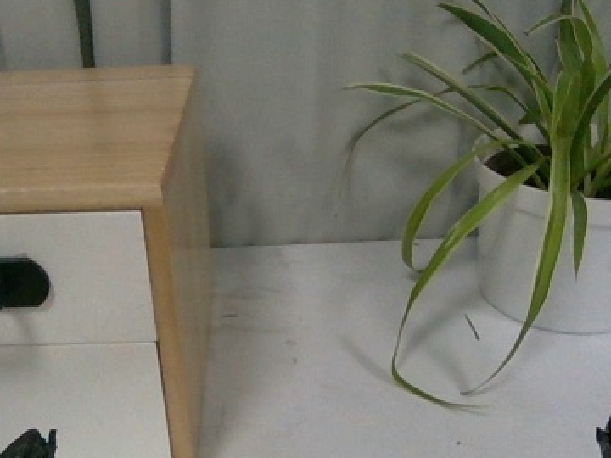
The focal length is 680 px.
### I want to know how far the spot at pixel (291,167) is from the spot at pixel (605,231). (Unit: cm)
29.0 centimetres

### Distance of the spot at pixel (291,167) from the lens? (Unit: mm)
679 millimetres

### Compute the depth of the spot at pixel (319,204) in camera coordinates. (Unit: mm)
704 millimetres

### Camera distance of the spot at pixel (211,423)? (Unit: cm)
47.7 centimetres

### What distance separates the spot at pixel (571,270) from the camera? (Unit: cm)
54.2 centimetres

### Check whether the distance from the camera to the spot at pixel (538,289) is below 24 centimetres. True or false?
false

